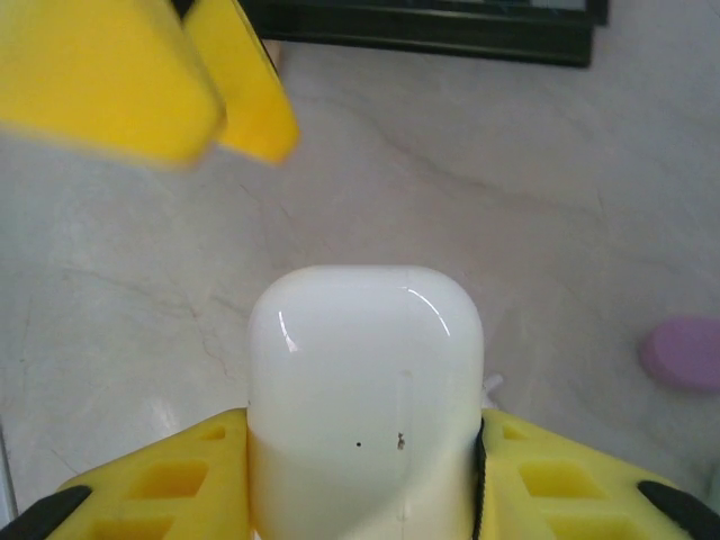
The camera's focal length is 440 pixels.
Report the depth value at the glossy white charging case located at x=366, y=377. (Unit: inches) Roughly 2.8 inches.
Who's closer to the camera, the surface at x=686, y=378 or the surface at x=263, y=375? the surface at x=263, y=375
depth of the surface at x=102, y=359
(Unit: inches) I'd say 12.4 inches.
How far away from the viewer does the surface at x=582, y=259 sit in inches? It's about 12.0 inches away.
What's the z-distance of the surface at x=614, y=306 from the camera in inches? The depth is 11.4 inches.
Does the surface at x=609, y=331 lie farther from the camera than the surface at x=206, y=172? no
Distance, the surface at x=206, y=172 to the glossy white charging case located at x=366, y=377 in inches? Looks like 13.6 inches.
